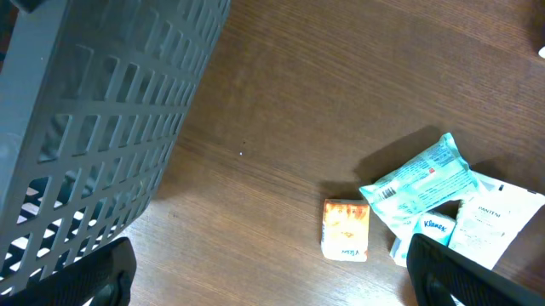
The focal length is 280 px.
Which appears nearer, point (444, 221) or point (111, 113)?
point (111, 113)

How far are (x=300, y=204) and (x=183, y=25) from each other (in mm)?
252

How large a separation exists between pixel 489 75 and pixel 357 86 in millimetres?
159

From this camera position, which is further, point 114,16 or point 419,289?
point 114,16

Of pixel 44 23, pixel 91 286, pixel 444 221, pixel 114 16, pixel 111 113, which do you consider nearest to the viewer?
pixel 91 286

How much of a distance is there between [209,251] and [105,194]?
201mm

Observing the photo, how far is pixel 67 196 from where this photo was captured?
0.194 metres

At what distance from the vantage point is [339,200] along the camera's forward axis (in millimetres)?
361

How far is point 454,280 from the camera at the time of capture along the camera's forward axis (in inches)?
2.76

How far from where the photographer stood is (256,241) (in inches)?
15.18

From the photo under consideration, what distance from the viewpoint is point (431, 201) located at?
1.044ft

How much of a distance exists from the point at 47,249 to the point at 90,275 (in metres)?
0.170

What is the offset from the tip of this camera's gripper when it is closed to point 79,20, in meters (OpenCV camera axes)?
(-0.087, -0.094, 0.028)

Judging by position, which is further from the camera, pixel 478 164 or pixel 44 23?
pixel 478 164

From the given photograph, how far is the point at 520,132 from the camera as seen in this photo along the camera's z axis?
337 mm

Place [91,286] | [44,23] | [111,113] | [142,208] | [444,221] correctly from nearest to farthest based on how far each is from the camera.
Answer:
1. [91,286]
2. [44,23]
3. [111,113]
4. [444,221]
5. [142,208]

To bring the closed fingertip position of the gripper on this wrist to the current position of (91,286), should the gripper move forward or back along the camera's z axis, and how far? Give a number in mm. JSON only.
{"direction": "back", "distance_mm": 20}

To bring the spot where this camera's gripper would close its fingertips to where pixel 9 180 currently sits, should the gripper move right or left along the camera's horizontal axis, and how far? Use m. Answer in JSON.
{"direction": "left", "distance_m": 0.115}

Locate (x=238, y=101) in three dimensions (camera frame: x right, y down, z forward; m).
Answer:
(-0.047, -0.070, 0.370)

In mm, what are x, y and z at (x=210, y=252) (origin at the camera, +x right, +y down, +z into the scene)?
(-91, 142, 394)

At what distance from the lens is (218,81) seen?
14.56 inches

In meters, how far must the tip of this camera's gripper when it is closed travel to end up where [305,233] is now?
0.295

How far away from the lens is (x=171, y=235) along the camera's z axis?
398mm

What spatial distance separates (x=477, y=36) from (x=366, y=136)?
17.7cm

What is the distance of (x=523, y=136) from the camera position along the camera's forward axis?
337 millimetres

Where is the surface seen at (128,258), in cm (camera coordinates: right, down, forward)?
(-5.0, 3.6, 9.3)

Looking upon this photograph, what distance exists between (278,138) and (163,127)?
0.142m
